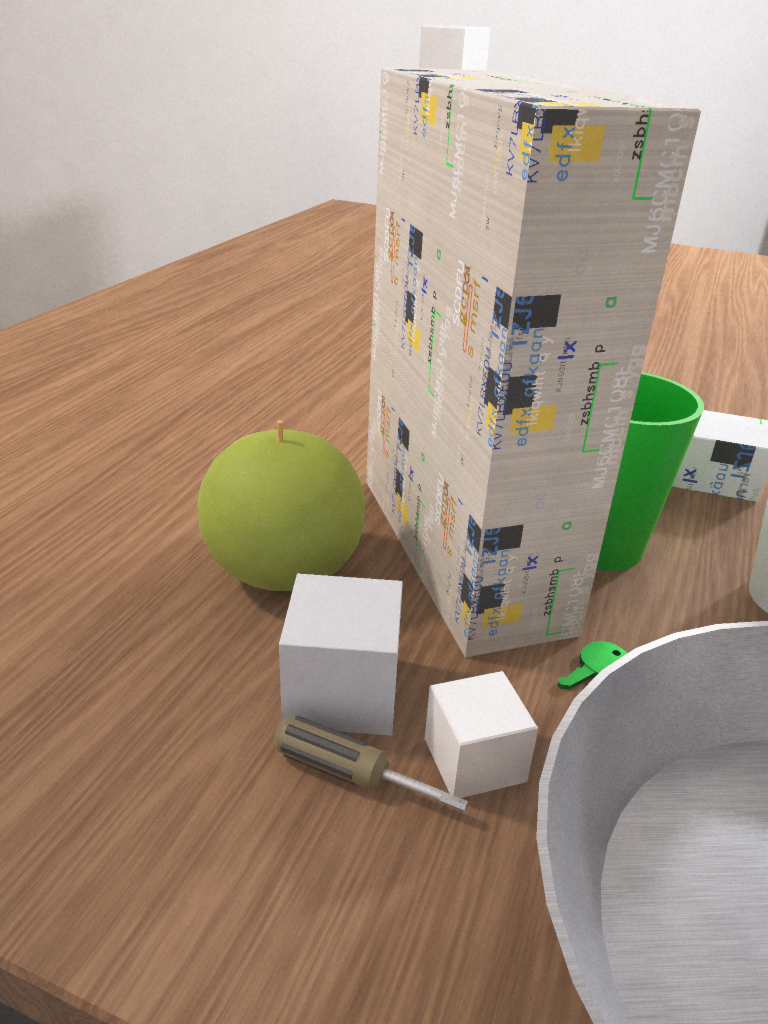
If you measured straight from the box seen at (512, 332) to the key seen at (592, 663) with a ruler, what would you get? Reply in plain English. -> Approximately 16.3 centimetres.
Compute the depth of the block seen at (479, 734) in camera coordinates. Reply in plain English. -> Around 29.0 centimetres.
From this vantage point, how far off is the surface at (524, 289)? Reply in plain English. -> Depth: 27.9 centimetres.
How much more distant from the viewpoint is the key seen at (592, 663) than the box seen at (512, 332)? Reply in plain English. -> About 7.9 centimetres.
